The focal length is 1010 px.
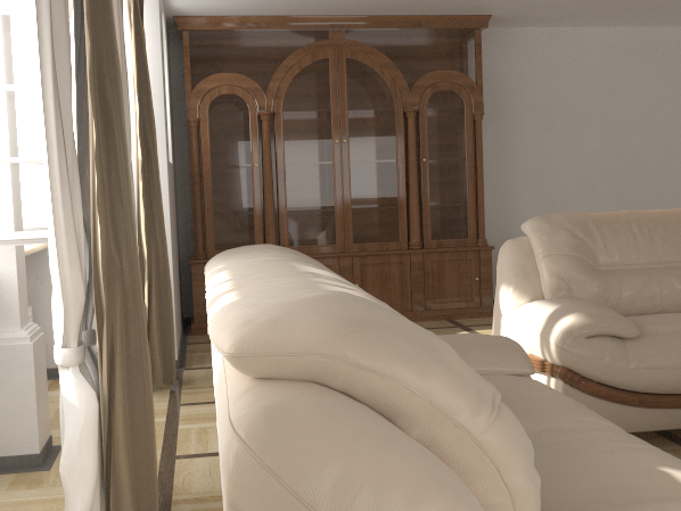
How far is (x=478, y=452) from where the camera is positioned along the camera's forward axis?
1431mm

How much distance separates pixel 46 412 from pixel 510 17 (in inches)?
196

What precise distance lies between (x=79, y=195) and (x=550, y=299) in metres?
2.05

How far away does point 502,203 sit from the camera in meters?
8.32

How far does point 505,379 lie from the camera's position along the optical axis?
2940mm

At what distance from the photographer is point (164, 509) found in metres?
3.43

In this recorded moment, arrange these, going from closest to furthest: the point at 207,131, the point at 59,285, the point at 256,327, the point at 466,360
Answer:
the point at 256,327 < the point at 59,285 < the point at 466,360 < the point at 207,131

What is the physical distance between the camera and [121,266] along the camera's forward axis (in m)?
3.06

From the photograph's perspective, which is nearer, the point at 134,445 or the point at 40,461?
the point at 134,445

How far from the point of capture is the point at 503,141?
27.2 feet

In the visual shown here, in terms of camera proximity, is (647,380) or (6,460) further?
(6,460)

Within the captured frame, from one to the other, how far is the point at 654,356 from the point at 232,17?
4583 millimetres

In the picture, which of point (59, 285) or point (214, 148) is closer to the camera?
point (59, 285)

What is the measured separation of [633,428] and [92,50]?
2372mm

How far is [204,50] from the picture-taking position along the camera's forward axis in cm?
736

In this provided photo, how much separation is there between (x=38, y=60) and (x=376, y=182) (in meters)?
5.05

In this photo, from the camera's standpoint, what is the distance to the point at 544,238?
173 inches

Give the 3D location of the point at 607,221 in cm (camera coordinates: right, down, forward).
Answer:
(120, -15, 446)

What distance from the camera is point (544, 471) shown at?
6.62ft

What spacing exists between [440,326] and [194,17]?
2.84m

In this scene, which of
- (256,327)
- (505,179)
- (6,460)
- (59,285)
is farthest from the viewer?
(505,179)

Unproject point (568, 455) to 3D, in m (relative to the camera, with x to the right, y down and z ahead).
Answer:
(0.48, 0.42, 2.10)

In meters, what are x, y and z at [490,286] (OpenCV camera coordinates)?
(1.15, 0.24, 7.72)
